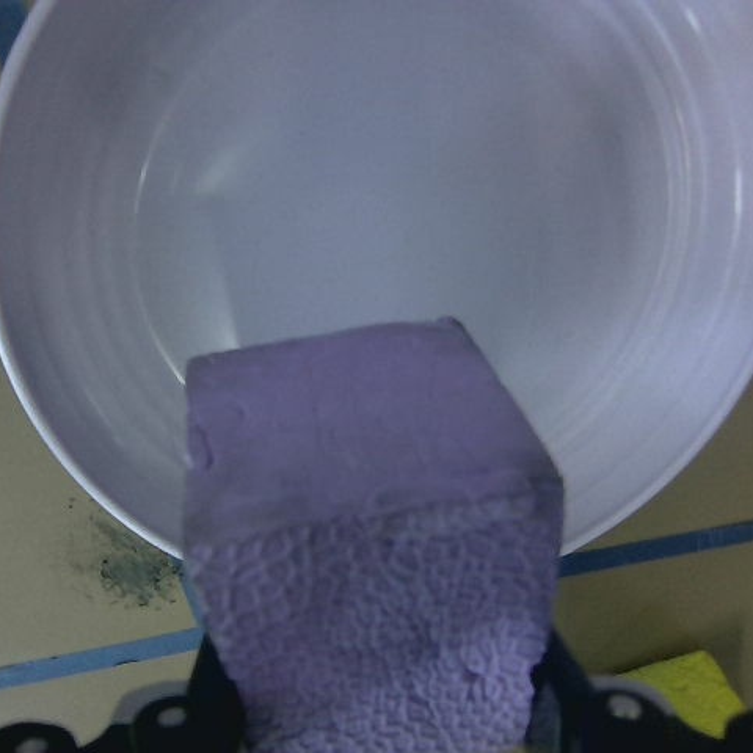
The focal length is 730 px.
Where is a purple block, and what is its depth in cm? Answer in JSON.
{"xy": [367, 551], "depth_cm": 10.4}
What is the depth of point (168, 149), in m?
0.18
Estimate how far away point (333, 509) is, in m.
0.10
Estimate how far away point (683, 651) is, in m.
0.28
